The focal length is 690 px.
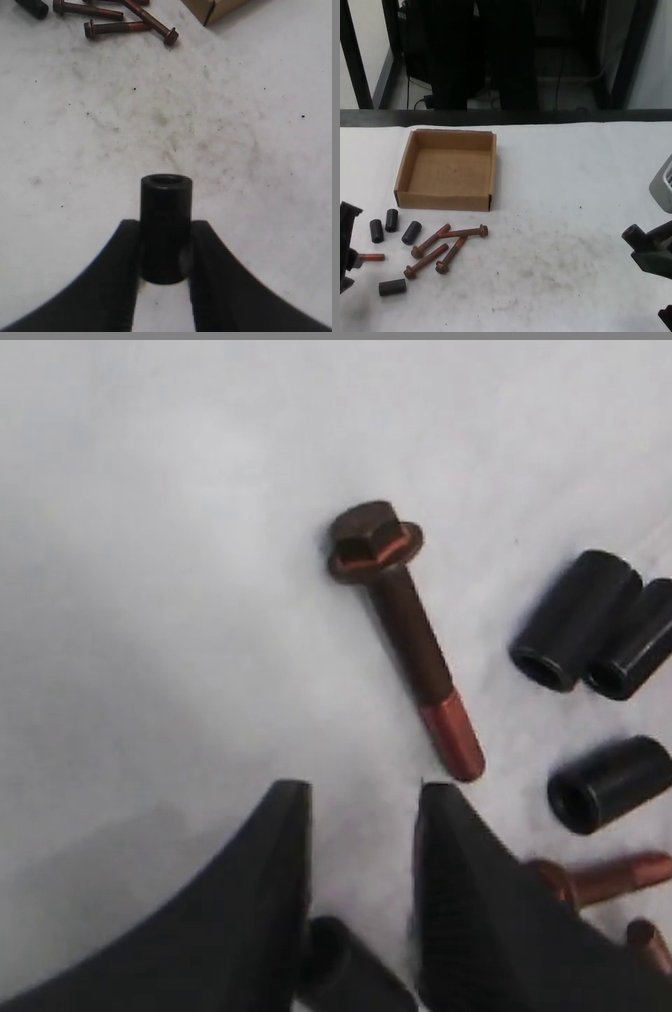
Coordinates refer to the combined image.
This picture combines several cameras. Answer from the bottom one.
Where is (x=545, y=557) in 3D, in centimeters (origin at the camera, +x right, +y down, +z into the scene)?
(5.4, -3.0, 17.5)

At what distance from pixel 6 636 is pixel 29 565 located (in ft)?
0.04

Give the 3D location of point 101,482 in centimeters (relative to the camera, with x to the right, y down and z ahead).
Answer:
(-3.9, -3.3, 11.7)

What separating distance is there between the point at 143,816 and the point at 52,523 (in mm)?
56

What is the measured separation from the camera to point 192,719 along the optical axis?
0.442 ft

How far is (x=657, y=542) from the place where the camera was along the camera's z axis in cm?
19.7

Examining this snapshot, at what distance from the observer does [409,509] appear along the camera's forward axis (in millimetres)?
150

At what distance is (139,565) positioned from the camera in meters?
0.12

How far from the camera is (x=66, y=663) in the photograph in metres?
0.12

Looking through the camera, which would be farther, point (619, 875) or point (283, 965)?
point (619, 875)

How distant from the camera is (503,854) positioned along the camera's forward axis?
92 mm

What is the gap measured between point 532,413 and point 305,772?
10.0 cm

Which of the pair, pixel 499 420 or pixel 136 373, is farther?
pixel 499 420

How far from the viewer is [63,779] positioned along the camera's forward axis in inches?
4.91

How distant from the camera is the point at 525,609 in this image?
0.575ft

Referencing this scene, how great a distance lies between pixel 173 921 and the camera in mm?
75

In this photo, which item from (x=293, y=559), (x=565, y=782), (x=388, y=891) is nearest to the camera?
(x=293, y=559)

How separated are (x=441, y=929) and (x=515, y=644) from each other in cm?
9.0

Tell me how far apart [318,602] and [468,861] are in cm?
7.0

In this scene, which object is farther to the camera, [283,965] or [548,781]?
[548,781]

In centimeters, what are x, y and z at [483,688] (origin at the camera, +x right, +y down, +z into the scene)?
(3.7, 0.3, 17.3)

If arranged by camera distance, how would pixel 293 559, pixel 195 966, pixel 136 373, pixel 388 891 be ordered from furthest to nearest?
pixel 388 891
pixel 293 559
pixel 136 373
pixel 195 966

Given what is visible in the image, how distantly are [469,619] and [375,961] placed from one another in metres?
0.08
